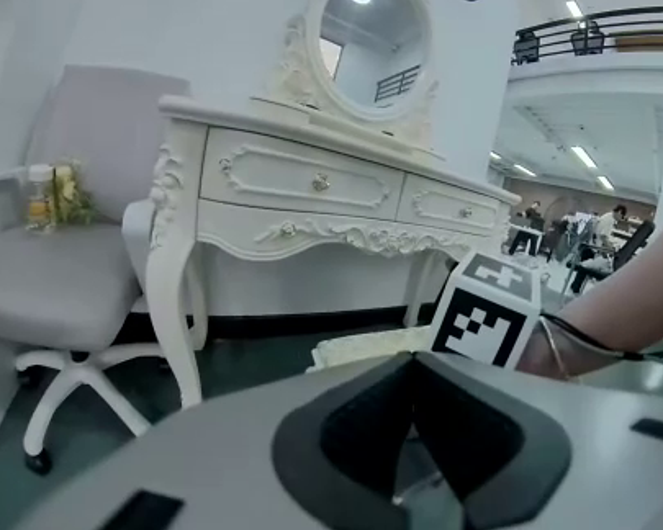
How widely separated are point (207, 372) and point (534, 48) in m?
4.727

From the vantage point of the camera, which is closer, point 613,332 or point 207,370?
point 613,332

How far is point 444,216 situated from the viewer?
22.75 inches

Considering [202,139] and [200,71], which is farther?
[200,71]

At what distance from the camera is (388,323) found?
1231 mm

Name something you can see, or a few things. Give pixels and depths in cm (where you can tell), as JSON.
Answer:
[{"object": "white swivel chair", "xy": [40, 283]}, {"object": "white carved dressing table", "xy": [306, 179], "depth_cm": 43.4}, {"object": "oval mirror", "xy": [372, 40]}]

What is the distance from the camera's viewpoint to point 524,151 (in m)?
3.780

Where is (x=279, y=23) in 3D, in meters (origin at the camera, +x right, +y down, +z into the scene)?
(-0.222, -0.743, 0.588)

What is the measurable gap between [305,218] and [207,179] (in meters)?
0.184

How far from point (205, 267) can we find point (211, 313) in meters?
0.185

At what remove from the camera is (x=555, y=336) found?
0.134 metres

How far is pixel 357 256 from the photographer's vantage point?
1038mm

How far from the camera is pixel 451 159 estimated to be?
955 millimetres

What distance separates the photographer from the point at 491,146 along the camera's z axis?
39.73 inches

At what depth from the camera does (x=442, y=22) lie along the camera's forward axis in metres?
0.667

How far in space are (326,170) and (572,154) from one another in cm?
546.3

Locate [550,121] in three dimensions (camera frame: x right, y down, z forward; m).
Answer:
(3.481, -2.323, 2.546)

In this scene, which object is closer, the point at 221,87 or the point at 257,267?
the point at 221,87
